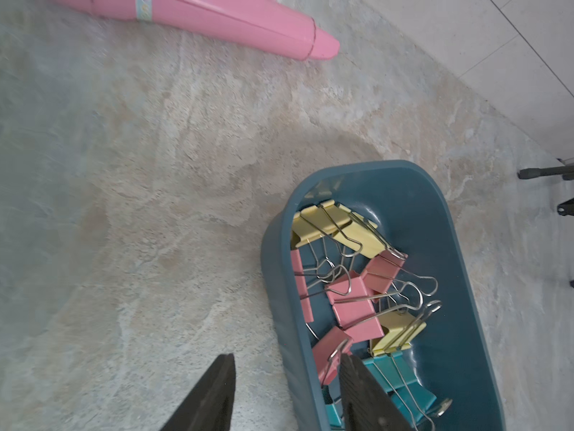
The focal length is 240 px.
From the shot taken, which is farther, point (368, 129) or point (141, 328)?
point (368, 129)

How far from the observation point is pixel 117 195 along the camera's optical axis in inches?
5.57

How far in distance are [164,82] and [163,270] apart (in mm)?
115

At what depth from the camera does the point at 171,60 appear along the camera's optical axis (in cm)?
16.7

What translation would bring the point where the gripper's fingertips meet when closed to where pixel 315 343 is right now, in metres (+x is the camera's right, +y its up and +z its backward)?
(0.020, -0.043, -0.095)

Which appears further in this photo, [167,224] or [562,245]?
[562,245]

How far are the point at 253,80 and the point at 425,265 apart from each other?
0.691 ft

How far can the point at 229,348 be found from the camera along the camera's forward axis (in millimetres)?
155

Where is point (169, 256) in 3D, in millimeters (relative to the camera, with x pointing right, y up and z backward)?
(-72, -24, -148)

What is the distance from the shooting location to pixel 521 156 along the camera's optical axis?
1.364 ft

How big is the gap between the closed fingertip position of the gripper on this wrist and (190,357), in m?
0.08

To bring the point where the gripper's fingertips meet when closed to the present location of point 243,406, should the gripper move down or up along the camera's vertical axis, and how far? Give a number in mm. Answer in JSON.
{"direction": "down", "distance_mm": 63}

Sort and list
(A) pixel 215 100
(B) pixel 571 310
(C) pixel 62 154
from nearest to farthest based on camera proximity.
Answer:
(C) pixel 62 154, (A) pixel 215 100, (B) pixel 571 310

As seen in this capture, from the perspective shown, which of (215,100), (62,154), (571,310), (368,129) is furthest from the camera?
(571,310)

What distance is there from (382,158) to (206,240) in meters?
0.19

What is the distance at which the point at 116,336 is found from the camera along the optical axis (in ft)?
0.43

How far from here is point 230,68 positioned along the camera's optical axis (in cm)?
18.5

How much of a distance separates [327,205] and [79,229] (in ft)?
0.52

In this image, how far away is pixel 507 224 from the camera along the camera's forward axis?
1.178 ft

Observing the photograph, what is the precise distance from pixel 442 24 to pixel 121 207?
452 mm

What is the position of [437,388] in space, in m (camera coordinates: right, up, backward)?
(0.135, -0.145, -0.209)

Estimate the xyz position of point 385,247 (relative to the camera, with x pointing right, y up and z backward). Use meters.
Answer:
(0.089, -0.027, -0.213)

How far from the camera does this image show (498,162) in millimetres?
373

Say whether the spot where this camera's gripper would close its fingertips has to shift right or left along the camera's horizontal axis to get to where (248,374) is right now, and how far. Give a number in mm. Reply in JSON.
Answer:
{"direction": "left", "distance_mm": 28}

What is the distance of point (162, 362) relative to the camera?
13.8 cm

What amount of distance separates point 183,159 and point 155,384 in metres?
0.13

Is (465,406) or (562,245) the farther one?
(562,245)
